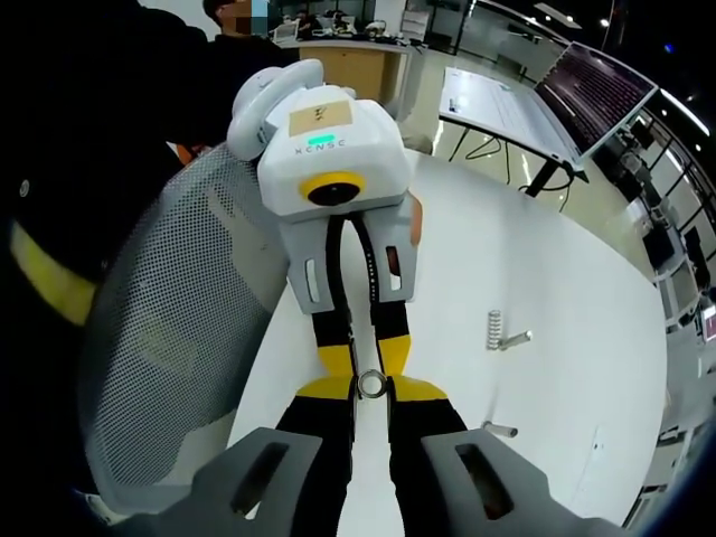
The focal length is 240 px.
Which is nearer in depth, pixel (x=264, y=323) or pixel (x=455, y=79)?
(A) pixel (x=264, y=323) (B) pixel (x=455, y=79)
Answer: (A) pixel (x=264, y=323)
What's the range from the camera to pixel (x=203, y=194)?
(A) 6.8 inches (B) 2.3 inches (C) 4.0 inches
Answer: (A) 6.8 inches
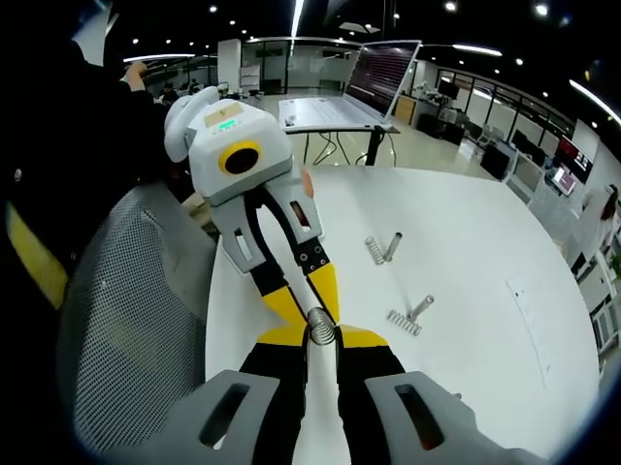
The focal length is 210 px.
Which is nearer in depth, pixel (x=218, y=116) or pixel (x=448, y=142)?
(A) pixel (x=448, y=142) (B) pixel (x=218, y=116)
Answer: (B) pixel (x=218, y=116)
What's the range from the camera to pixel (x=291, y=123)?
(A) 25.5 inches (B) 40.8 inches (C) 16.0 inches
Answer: (C) 16.0 inches
